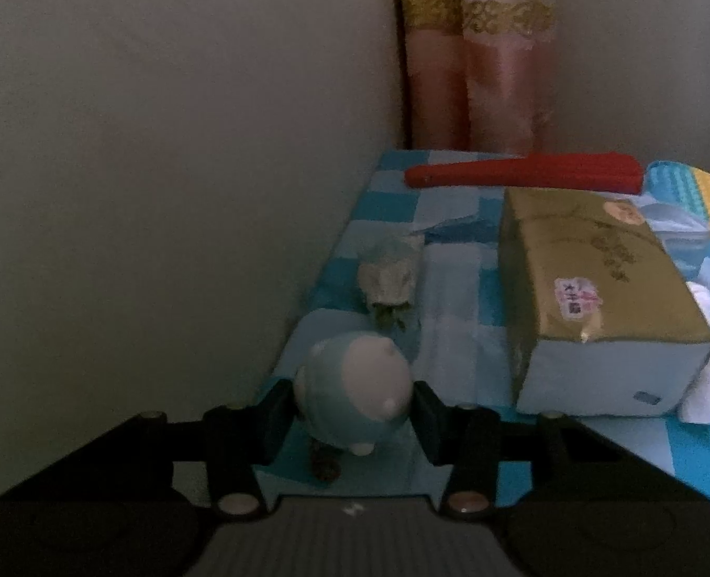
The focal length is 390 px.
**Let me check the distance from the round plush toy at column 355, row 395 to the surface at column 165, row 134. Answer in cm. A rough figure will do. Just the number.**
11

**Can you tell how far the surface at column 63, row 417 is from the camera? Answer in cm. A rough figure will do. Just the number.**
9

**From where this photo was taken, how far away is the surface at column 320, row 415? Answer in cm. A rough figure will do. Just the number.**
13

**What depth would a depth sensor at the camera report for the round plush toy at column 355, row 395? Answer in cm. A rough figure will do. Just the number.**
13

**Give me the range from the camera to the surface at column 165, row 134. Answer in cm. A rough figure will do. Just the number.**
12

